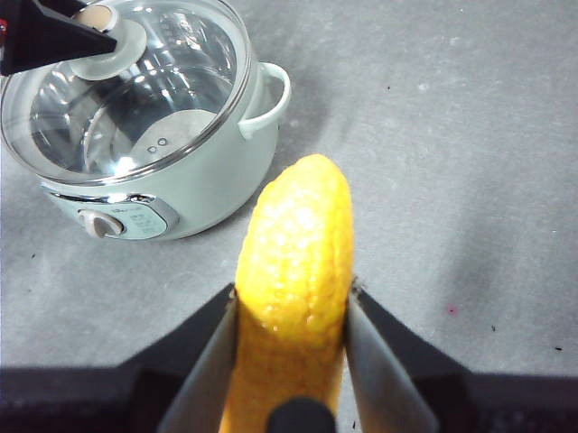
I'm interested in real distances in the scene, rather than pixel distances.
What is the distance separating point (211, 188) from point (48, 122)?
0.573 ft

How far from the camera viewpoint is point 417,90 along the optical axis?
494 millimetres

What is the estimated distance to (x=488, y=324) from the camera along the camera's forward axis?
0.37m

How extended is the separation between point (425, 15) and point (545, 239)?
335 millimetres

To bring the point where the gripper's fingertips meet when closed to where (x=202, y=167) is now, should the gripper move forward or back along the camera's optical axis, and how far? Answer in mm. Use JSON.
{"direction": "forward", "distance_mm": 230}

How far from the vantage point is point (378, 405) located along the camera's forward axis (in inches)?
3.79

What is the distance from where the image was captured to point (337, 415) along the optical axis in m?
0.35

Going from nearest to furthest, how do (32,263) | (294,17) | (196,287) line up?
(196,287)
(32,263)
(294,17)

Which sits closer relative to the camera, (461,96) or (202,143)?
(202,143)

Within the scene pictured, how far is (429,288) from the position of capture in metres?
0.39

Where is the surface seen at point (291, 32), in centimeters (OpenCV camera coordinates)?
(-0.7, -25.5, 57.1)

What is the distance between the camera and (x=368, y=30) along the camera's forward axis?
55.2cm

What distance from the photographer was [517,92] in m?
0.47

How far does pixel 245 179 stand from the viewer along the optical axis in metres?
0.41

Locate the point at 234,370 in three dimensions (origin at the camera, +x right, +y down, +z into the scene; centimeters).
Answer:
(-1.8, 4.5, 11.9)

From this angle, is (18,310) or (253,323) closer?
(253,323)

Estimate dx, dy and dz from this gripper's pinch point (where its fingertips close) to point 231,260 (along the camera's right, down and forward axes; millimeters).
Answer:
(-70, 18, 310)

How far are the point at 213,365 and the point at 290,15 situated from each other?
1.926 feet

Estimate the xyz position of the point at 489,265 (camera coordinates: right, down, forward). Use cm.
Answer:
(18.4, 4.8, 38.9)

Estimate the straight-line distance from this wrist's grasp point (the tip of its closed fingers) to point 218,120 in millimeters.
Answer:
249

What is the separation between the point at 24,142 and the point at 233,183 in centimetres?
18.6

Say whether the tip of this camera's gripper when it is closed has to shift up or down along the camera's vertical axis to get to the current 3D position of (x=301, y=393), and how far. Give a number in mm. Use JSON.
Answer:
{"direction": "down", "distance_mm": 20}

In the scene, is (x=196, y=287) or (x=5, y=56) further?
(x=196, y=287)

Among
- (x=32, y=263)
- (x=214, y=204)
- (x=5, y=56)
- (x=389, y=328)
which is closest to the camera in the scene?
(x=389, y=328)

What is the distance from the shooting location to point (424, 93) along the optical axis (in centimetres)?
49.0

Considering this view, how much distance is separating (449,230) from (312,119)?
209mm

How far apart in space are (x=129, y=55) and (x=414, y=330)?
346 millimetres
